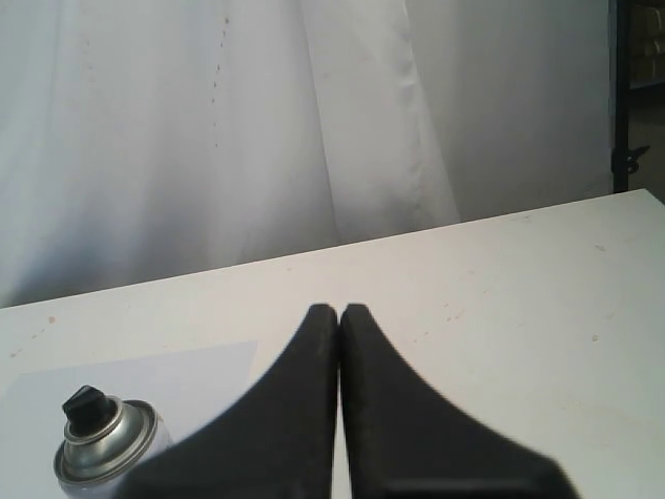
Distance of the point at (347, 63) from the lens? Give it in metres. 0.677 metres or so.
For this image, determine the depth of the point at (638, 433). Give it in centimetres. Depth: 37.9 centimetres.
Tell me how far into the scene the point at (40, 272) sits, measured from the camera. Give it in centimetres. 86.3 centimetres, roughly.
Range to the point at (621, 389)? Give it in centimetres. It's roughly 41.3 centimetres from the lens.
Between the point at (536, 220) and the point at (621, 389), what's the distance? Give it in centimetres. Around 28.6 centimetres.
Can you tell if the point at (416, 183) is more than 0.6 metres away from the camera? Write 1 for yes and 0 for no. 1
